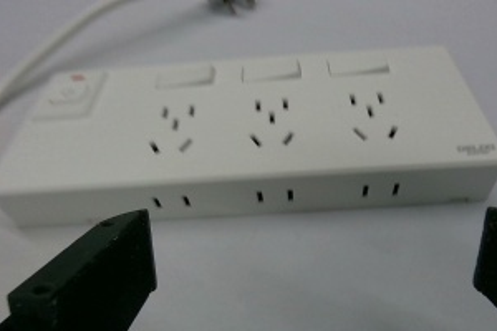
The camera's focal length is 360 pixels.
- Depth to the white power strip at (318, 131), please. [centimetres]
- approximately 15.4 centimetres
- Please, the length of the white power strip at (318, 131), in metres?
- approximately 0.209 metres
